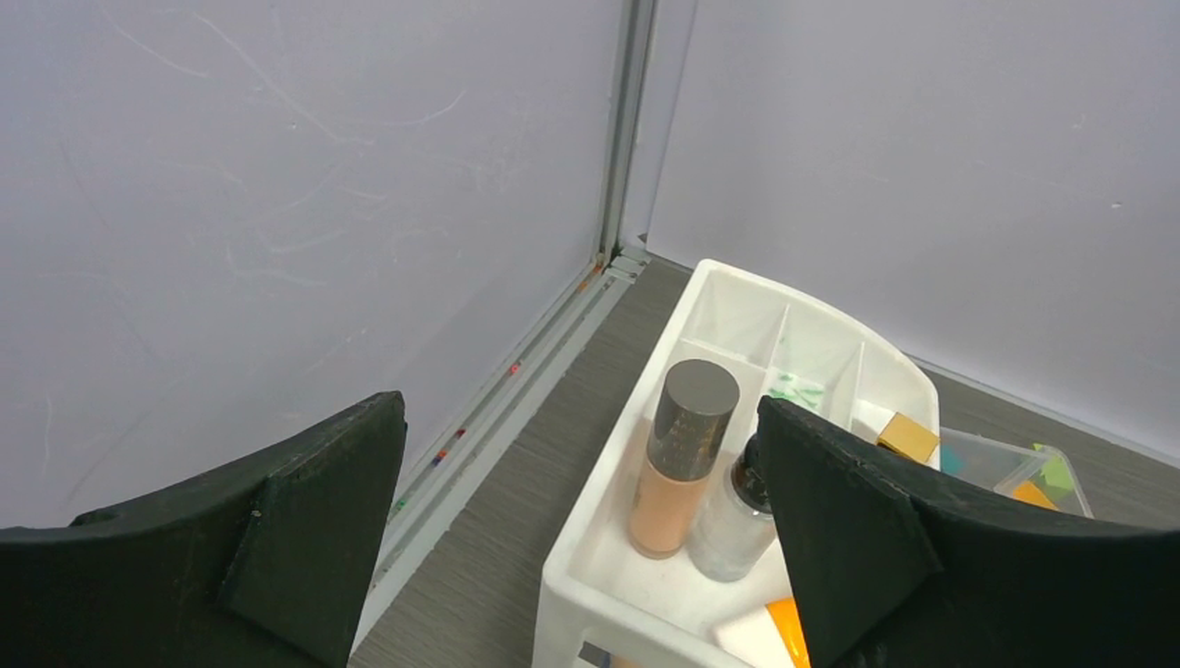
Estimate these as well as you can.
<question>Could you estimate the x, y, z coordinates of the beige bottle relative to the camera? I'd like them in meters, and the axes are x right, y down, z forward.</question>
<answer>(0.042, 0.023, 0.234)</answer>
